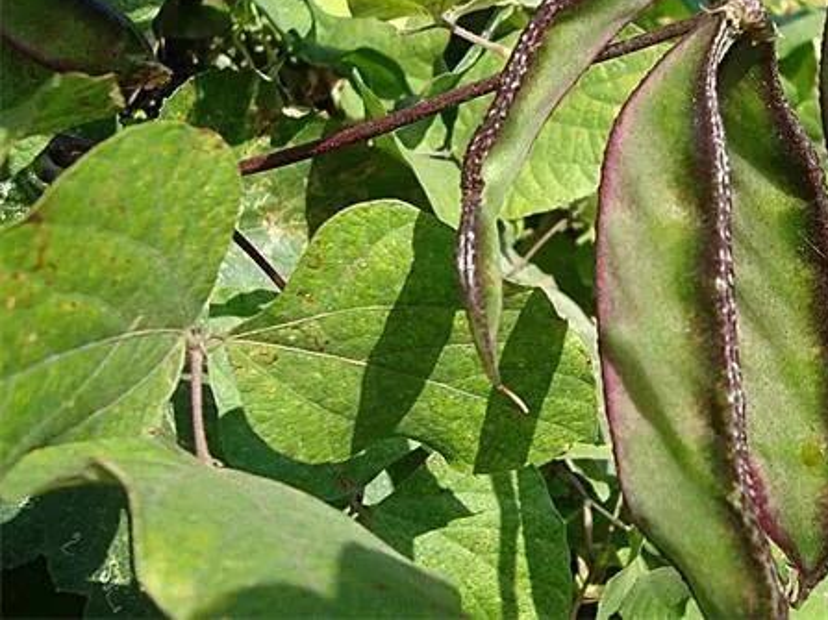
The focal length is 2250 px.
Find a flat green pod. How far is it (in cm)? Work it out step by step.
Pixel: (725, 322)
Edge pixels: (702, 23), (752, 611)
Apparent size = √((752 − 702)² + (611 − 23)²) = 590 px
Actual size ≈ 10.0 cm
Distance = focal length × actual size / apparent size = 2250 × 10.0 / 590 = 38.1 cm
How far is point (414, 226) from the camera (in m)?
0.41
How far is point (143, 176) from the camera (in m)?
0.36
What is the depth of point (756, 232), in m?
0.40
